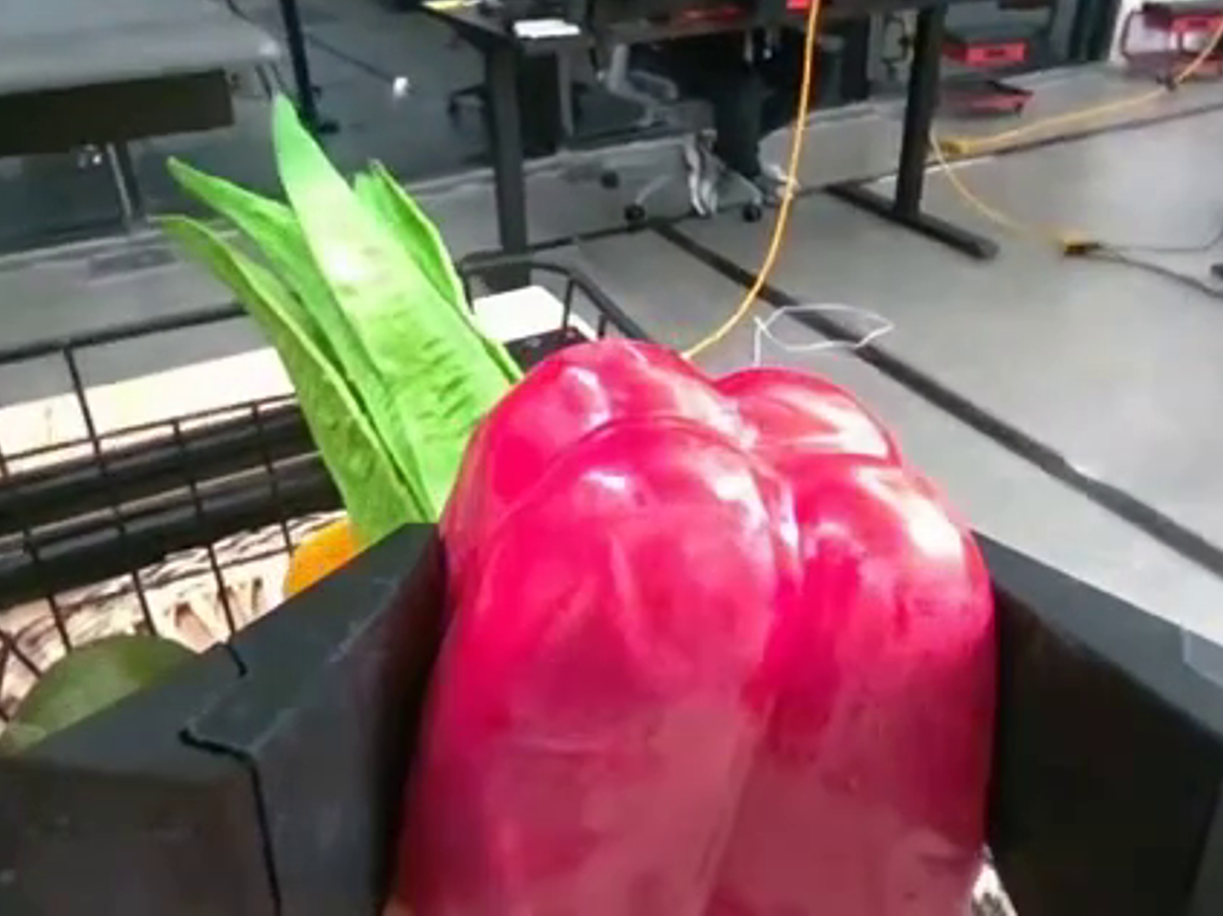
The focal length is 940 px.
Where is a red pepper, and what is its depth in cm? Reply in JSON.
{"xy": [709, 642], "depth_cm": 7.3}
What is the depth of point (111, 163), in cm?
314.3
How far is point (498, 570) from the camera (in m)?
0.078
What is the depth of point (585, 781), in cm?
7.4
